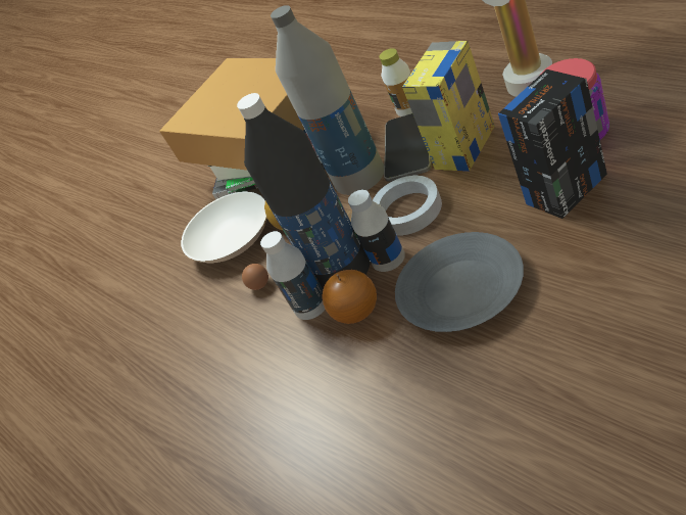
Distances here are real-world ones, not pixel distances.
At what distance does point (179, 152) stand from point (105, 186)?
0.30m

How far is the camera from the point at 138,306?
4.305 ft

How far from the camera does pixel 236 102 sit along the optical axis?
1.35 m

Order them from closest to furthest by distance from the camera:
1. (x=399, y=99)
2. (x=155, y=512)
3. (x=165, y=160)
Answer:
(x=155, y=512) → (x=399, y=99) → (x=165, y=160)

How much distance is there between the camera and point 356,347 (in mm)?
1073

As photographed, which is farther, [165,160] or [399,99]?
[165,160]

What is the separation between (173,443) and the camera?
1076 mm

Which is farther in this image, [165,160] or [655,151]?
[165,160]

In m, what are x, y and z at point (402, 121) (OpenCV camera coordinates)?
(0.100, -0.229, 1.375)

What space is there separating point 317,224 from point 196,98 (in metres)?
0.47

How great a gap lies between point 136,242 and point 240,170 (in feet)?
0.79

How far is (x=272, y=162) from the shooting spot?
39.53 inches

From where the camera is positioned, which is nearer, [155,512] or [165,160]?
[155,512]

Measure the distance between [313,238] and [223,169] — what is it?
1.185ft

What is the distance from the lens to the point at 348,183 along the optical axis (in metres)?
1.28

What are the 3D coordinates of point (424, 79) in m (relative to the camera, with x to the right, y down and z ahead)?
(0.114, -0.251, 1.155)

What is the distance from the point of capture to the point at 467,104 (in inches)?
47.34

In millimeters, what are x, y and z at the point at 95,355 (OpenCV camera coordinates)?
(-389, 153, 1267)

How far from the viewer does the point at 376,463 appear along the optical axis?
0.94m

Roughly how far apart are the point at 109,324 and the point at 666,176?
33.78 inches

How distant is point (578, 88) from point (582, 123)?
5.1 cm

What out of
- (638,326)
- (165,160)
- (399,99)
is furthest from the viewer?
(165,160)

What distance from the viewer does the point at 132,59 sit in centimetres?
201.7
